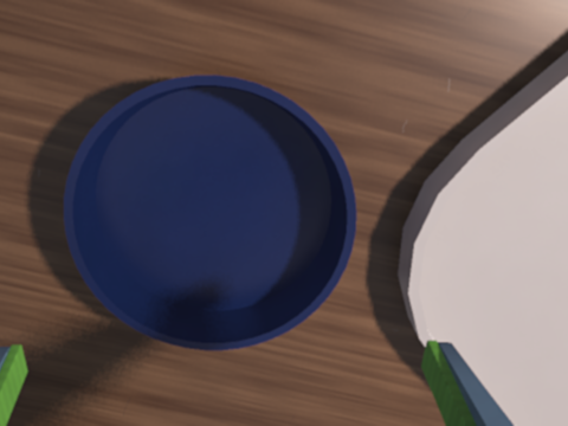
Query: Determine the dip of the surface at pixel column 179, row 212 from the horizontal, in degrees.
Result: 0
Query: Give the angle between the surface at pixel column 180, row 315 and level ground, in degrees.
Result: 79
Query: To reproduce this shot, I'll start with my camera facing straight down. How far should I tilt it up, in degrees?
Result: 20
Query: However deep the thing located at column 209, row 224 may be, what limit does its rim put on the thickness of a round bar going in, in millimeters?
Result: 87
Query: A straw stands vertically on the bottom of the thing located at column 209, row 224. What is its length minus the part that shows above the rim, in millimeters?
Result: 18
